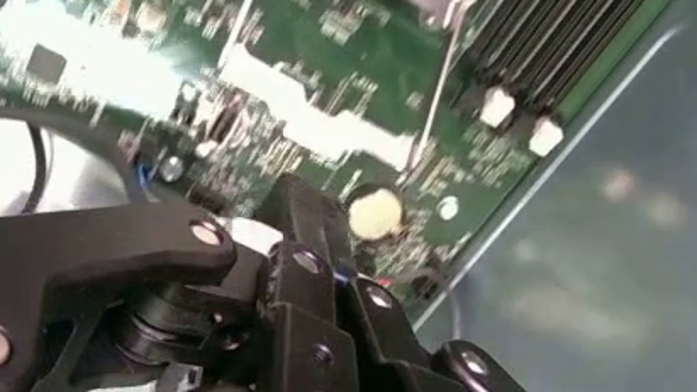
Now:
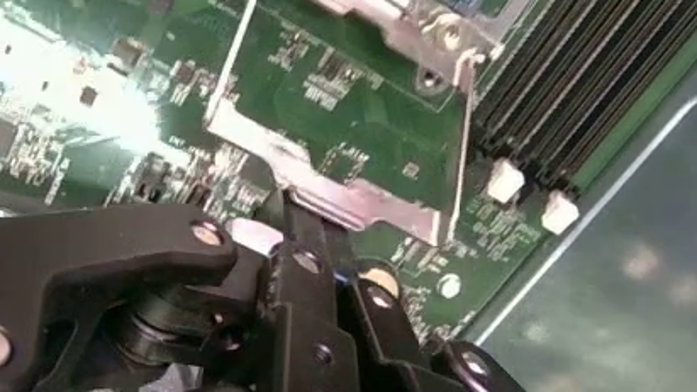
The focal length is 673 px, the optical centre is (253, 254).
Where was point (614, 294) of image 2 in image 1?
[591, 206]
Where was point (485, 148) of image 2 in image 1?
[479, 77]
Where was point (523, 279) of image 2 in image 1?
[514, 202]
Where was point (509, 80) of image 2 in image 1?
[503, 15]
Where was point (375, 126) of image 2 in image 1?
[383, 58]
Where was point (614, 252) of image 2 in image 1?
[597, 175]
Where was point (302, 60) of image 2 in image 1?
out of view
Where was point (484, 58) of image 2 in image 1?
out of view
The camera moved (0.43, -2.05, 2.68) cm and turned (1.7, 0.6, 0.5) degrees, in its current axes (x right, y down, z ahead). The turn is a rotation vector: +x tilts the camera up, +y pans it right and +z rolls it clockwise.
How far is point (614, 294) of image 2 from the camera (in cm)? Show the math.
Match in image 1: (591, 206)
Lens distortion: small
With the camera's turn undone = (591, 206) rotated by (-1.7, -0.6, -0.5) degrees = (581, 223)
Shift in y = 223 - 294 = -71 px
Pixels from centre = 223 - 254 = -31 px
Depth = (focal length · move down - pixels from centre · move ahead) / shift = (673 · (-2.05) - (-31) · 2.68) / (-71) = (-1379.65 - (-83.08)) / (-71) = -1296.57 / (-71) = 18.3 cm
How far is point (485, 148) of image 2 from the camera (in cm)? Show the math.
Match in image 1: (479, 77)
Lens distortion: small
With the camera's turn undone = (479, 77) rotated by (-1.7, -0.6, -0.5) degrees = (468, 97)
Shift in y = 97 - 148 = -51 px
Pixels from centre = 97 - 254 = -157 px
Depth = (focal length · move down - pixels from centre · move ahead) / shift = (673 · (-2.05) - (-157) · 2.68) / (-51) = (-1379.65 - (-420.76)) / (-51) = -958.89 / (-51) = 18.8 cm
